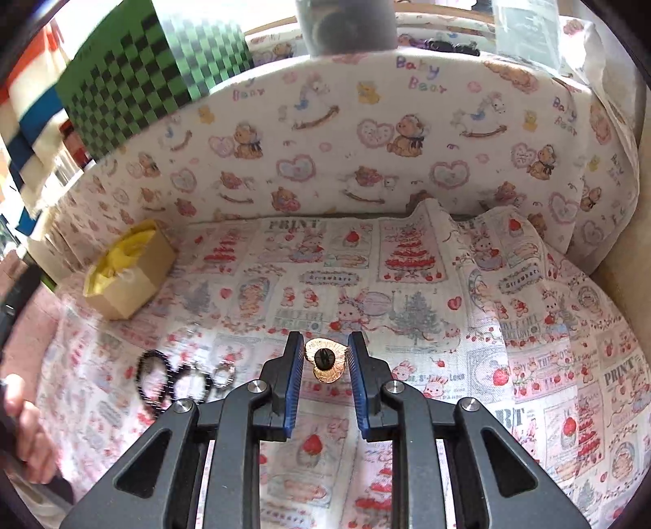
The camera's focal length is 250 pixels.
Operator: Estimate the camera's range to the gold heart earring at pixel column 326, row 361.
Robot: 12.1 centimeters.
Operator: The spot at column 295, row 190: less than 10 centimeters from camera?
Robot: No.
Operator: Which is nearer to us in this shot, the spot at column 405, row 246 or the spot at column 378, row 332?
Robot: The spot at column 378, row 332.
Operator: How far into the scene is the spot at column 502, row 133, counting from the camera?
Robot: 13.6 centimeters.
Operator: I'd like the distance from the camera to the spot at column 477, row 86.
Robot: 11.4 centimeters.
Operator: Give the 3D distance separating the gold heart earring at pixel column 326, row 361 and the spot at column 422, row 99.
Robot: 18.3 centimeters.
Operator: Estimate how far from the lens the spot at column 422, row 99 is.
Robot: 13.6 centimeters.
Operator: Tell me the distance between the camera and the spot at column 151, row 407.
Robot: 14.1 centimeters.
